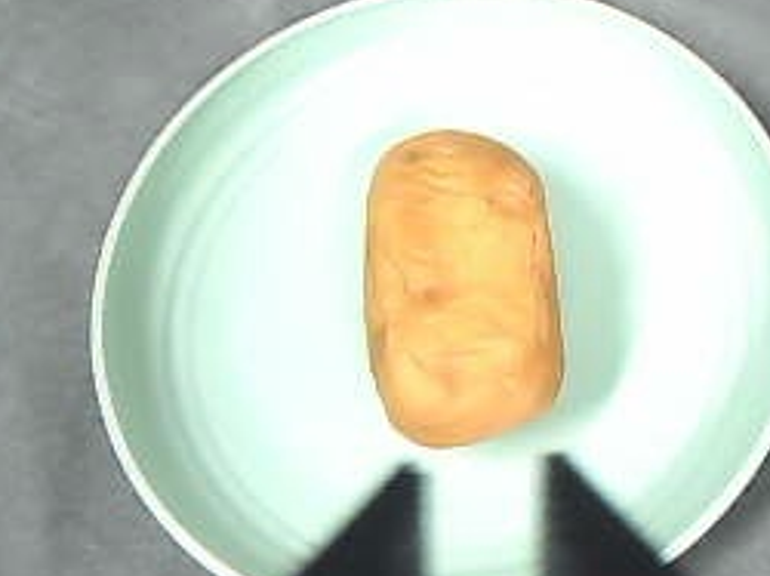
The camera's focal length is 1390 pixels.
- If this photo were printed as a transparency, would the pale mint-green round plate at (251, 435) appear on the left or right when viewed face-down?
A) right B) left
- A
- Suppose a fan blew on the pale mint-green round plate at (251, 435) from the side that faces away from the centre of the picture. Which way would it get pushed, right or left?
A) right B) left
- A
